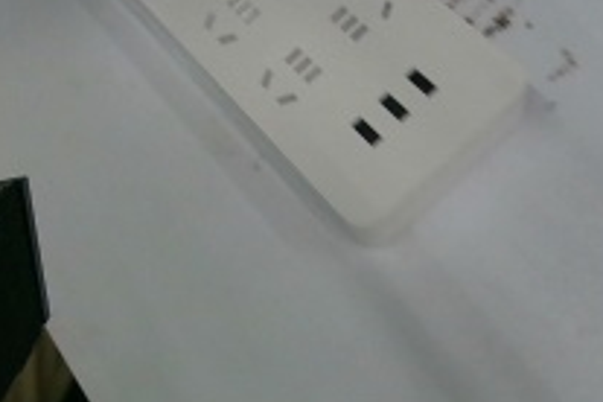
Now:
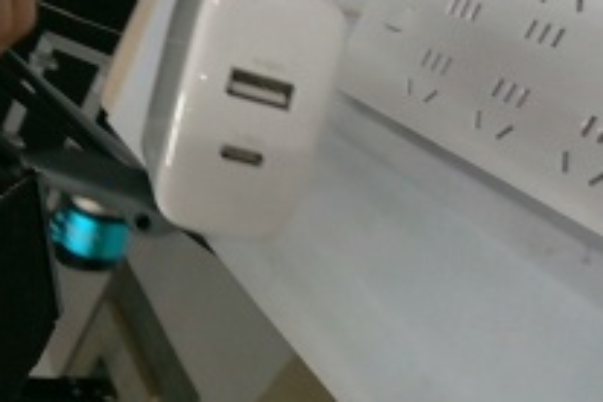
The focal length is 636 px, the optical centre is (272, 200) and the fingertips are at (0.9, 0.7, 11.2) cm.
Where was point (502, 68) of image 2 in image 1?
out of view
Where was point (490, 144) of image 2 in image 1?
[212, 44]
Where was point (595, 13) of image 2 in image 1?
out of view
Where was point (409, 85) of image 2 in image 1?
out of view
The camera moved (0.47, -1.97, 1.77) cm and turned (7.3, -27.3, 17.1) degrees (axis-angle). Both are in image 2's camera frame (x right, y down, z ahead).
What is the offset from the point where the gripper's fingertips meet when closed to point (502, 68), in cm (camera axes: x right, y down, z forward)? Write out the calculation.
Same point in image 1: out of view, so can't triangulate
Depth by eye ≈ 25.0 cm
Right of the camera = (x - centre x) · depth / focal length = (502 - 272) · 25.0 / 636 = 9.0 cm
Down from the camera = (y - centre y) · depth / focal length = (68 - 200) · 25.0 / 636 = -5.2 cm
From the fingertips = (right, down, depth) - fingertips = (9.0, -5.2, 25.0) - (0.9, 0.7, 11.2) = (8.1, -5.9, 13.8) cm
Between the fingers? no
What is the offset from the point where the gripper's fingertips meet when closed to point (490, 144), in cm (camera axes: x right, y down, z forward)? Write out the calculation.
Same point in image 1: (212, 44)
Lens distortion: small
Without the rotation = (212, 44) rotated by (-7.3, 27.3, -17.1) degrees = (487, 100)
Parallax in y = 100 - 144 = -44 px
Pixels from centre = 100 - 200 = -100 px
Depth = (focal length · move down - pixels from centre · move ahead) / parallax = (636 · (-1.97) - (-100) · 1.77) / (-44) = (-1252.92 - (-177)) / (-44) = -1075.92 / (-44) = 24.5 cm
Right of the camera = (x - centre x) · depth / focal length = (490 - 272) · 24.5 / 636 = 8.4 cm
Down from the camera = (y - centre y) · depth / focal length = (144 - 200) · 24.5 / 636 = -2.2 cm
From the fingertips = (right, down, depth) - fingertips = (8.4, -2.2, 24.5) - (0.9, 0.7, 11.2) = (7.5, -2.9, 13.3) cm
Between the fingers? no
